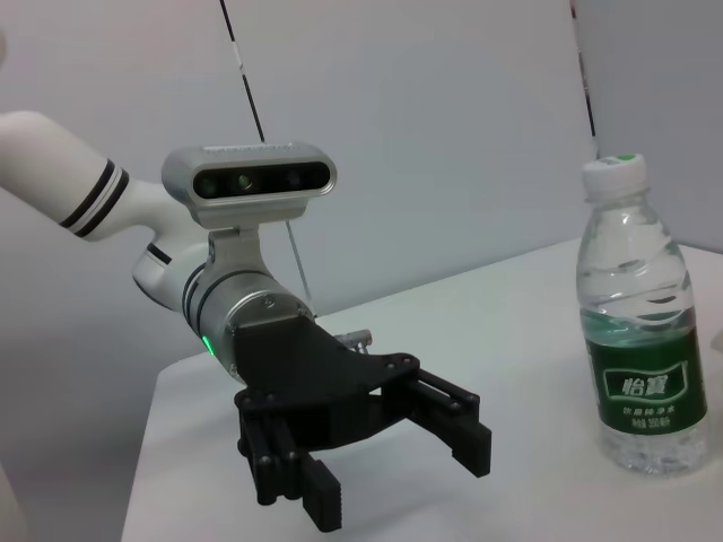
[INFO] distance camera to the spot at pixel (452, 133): 84.5 cm
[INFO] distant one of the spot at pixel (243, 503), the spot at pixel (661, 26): the spot at pixel (661, 26)
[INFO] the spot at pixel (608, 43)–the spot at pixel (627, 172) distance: 51.3 cm
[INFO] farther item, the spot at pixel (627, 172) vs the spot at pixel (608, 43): the spot at pixel (608, 43)
